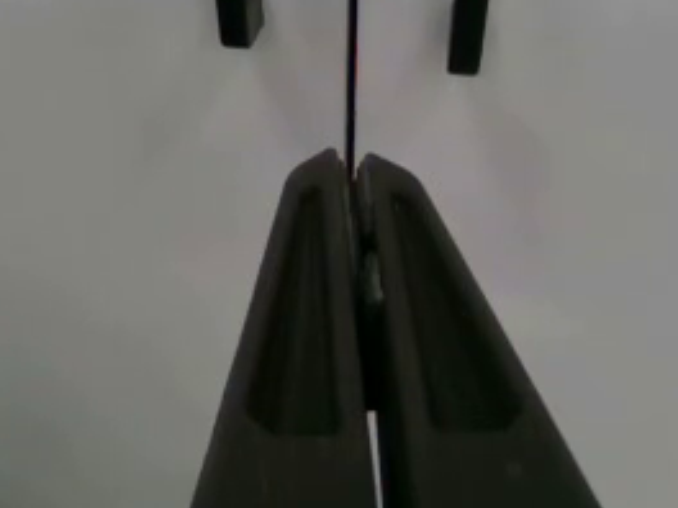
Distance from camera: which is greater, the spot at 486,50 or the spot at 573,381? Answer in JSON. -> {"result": "spot at 573,381"}
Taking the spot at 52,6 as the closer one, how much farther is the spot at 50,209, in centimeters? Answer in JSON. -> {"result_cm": 7.7}
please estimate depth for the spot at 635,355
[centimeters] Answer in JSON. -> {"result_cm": 39.8}
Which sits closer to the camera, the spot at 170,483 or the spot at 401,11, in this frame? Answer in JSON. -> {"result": "spot at 401,11"}
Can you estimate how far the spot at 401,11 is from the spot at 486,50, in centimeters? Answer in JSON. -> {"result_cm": 3.4}
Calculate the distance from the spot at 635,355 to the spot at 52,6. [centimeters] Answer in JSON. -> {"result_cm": 29.8}
